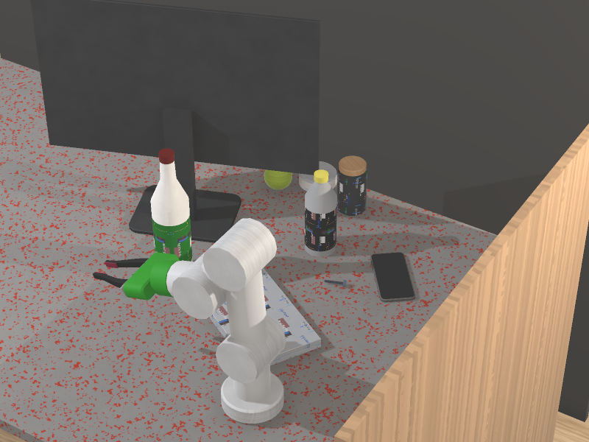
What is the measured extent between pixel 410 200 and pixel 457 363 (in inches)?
42.24

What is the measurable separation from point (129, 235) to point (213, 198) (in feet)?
0.698

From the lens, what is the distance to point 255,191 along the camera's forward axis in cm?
309.2

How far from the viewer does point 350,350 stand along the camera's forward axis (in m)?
2.682

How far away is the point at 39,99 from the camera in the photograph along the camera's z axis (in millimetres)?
3398

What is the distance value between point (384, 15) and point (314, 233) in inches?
22.83

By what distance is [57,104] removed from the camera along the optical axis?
2.908m

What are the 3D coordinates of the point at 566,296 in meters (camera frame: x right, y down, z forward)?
(0.565, 0.157, 2.877)

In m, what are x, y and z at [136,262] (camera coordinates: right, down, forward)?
(-0.293, 0.077, 2.567)

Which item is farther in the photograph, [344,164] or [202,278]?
[344,164]

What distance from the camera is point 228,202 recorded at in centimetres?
304.3

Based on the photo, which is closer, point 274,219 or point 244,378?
point 244,378

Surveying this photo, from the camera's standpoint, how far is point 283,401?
2551 mm

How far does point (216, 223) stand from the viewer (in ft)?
9.791

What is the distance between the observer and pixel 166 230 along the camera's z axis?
2.756 meters

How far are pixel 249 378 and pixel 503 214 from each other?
1.027m

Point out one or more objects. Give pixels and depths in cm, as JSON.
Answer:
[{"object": "phone", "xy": [392, 277], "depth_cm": 284.3}]

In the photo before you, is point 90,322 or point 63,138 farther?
point 63,138
